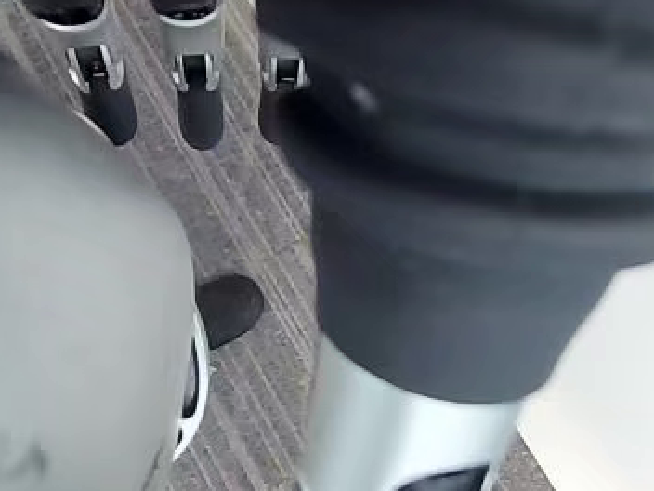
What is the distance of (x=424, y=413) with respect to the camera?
0.063m

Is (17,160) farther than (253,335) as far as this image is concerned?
No

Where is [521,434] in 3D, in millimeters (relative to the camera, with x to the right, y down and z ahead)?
(213, 206, 657)

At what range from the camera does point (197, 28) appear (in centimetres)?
15.8

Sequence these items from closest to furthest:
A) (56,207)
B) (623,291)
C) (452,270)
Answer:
(452,270)
(56,207)
(623,291)

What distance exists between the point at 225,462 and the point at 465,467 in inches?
23.16

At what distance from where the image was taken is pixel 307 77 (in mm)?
64

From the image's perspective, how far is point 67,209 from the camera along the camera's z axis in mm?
83

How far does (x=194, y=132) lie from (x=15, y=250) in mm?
151

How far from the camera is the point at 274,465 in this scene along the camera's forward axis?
615 mm

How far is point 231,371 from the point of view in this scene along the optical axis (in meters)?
0.613

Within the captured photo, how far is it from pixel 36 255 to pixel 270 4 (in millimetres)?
47

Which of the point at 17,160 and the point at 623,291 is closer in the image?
the point at 17,160

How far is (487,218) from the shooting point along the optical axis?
54 mm

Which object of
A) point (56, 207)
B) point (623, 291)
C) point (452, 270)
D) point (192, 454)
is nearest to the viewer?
point (452, 270)

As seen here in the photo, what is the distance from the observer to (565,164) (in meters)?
0.055

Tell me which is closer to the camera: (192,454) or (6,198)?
(6,198)

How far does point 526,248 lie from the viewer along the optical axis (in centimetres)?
5.6

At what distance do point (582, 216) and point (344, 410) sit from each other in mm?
33

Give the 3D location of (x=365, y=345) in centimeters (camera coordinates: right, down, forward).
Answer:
(0.4, 1.1, 6.3)

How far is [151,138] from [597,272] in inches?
24.08

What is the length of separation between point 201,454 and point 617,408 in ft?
1.309

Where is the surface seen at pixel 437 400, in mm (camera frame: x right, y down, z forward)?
(12, 16, 63)
